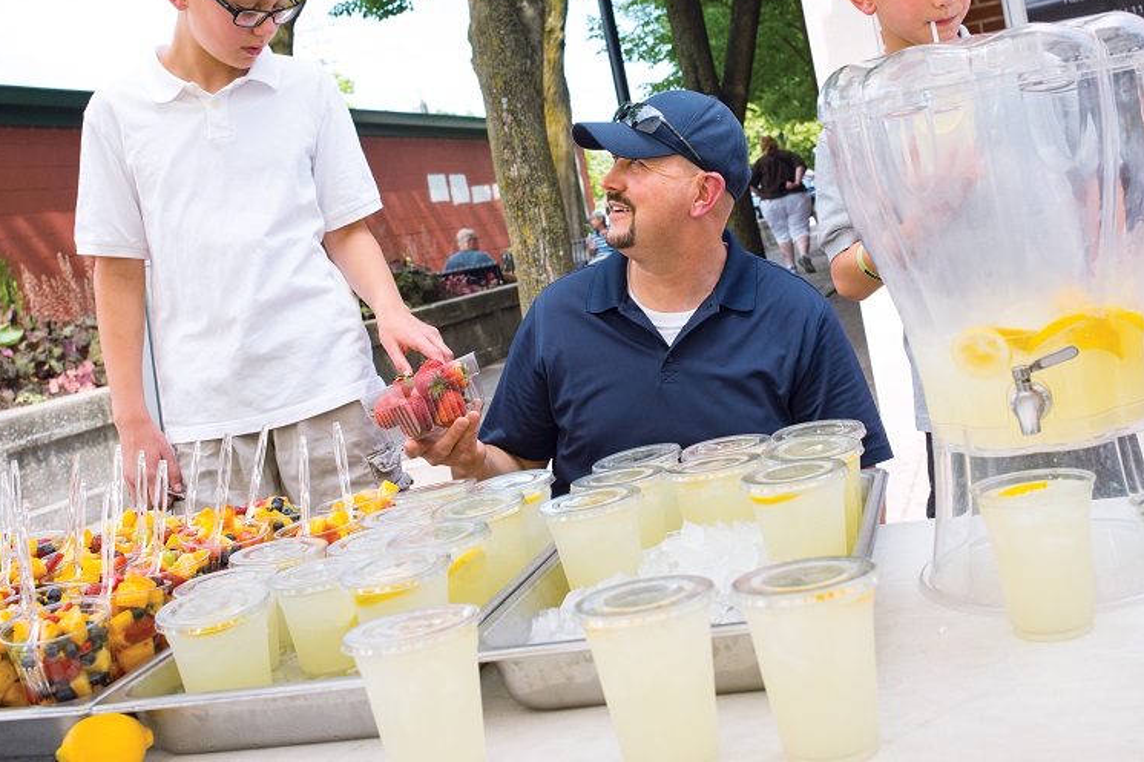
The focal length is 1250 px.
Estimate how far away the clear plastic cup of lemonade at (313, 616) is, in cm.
177.1
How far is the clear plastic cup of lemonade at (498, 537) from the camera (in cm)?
201.2
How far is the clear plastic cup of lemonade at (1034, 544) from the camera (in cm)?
148.1
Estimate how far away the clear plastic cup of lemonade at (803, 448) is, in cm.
189.0
